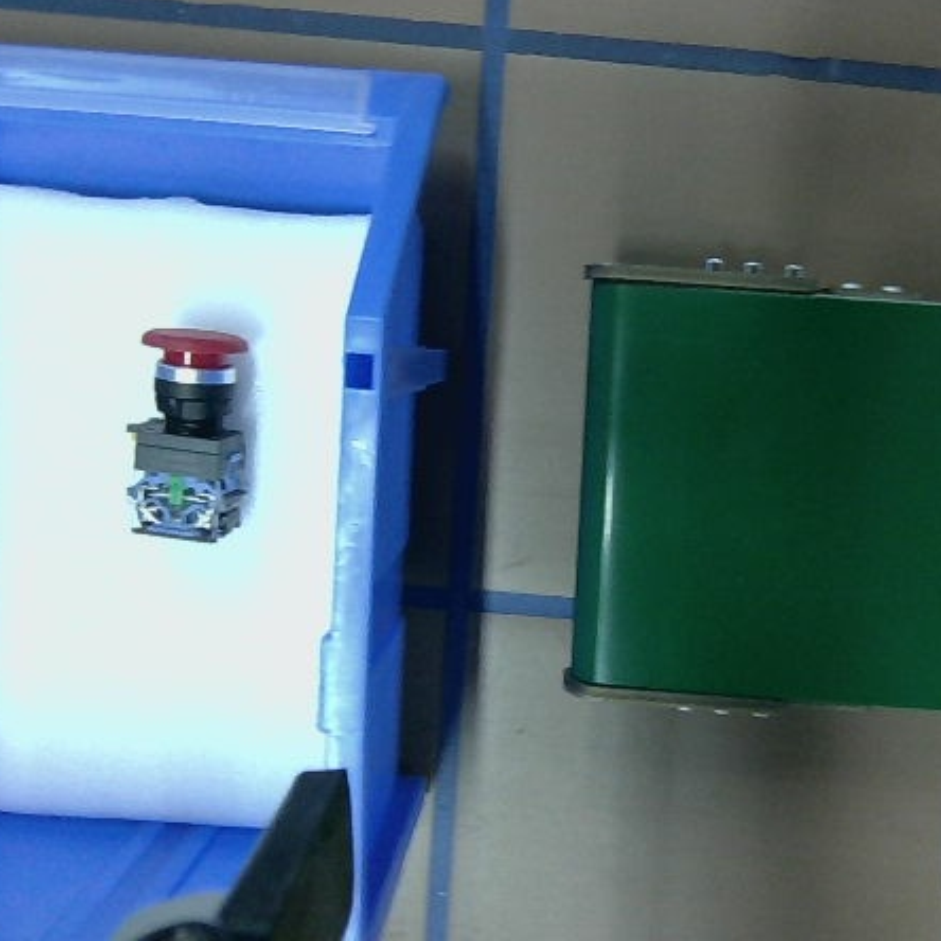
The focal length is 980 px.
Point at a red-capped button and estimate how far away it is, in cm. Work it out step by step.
Pixel: (200, 348)
Edges: (160, 348), (246, 348)
Size in pixels = 246 - 160 = 86 px
Physical size ~ 3.0 cm
Depth = focal length * physical size / size in pixels = 980 * 3.0 / 86 = 34.2 cm
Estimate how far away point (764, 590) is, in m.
0.361
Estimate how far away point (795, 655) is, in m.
0.363
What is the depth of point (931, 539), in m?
0.361
